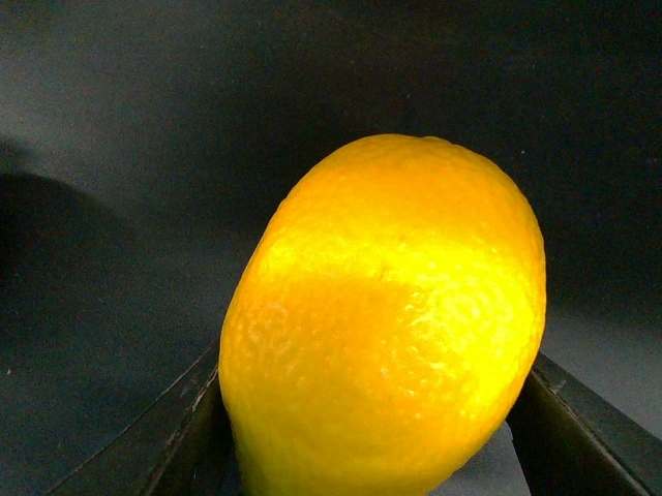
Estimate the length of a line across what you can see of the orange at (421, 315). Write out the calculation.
Real span ≈ 5.8 cm
Opposite edges: (227, 315), (544, 315)
Apparent span = 544 - 227 = 317 px
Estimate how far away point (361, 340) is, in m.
0.063
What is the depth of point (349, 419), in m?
0.061
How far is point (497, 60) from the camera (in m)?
0.177
